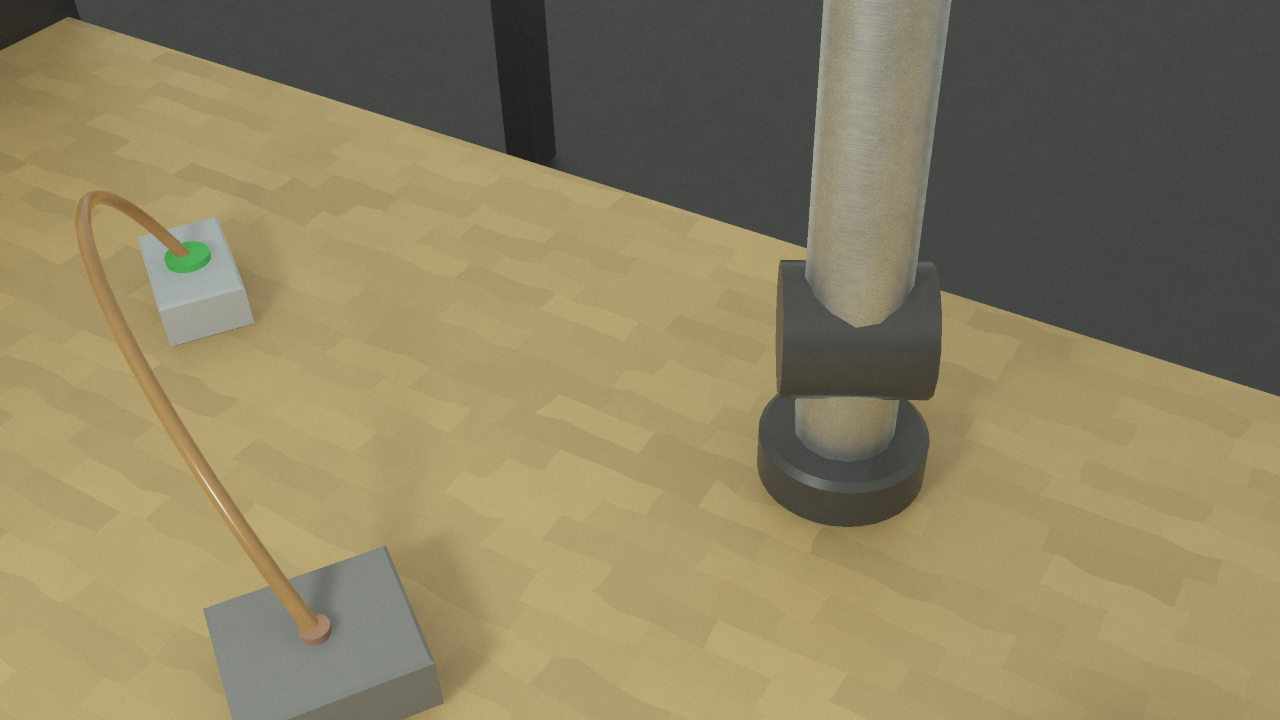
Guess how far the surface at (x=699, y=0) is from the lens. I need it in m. 2.955
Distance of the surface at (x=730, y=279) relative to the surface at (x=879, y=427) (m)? 0.228
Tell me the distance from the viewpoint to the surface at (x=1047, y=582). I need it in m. 0.695
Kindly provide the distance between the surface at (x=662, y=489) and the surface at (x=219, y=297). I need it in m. 0.327
